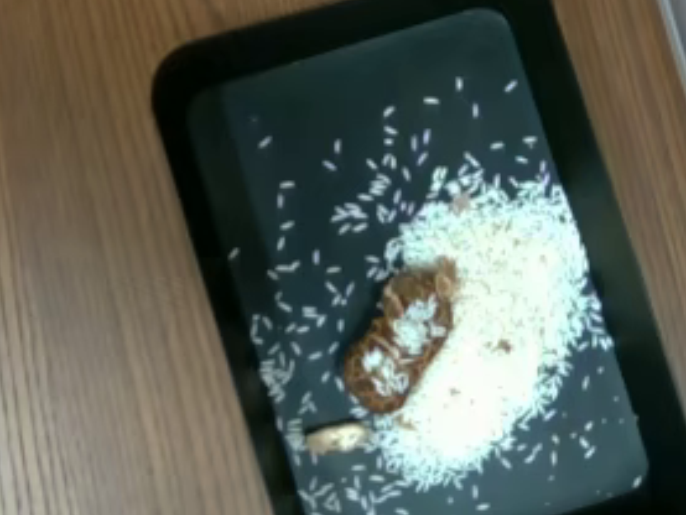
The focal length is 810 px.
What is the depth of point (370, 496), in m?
0.39
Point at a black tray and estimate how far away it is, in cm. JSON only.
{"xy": [298, 77], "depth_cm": 39.6}
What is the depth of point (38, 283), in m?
0.39
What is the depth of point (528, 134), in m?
0.40
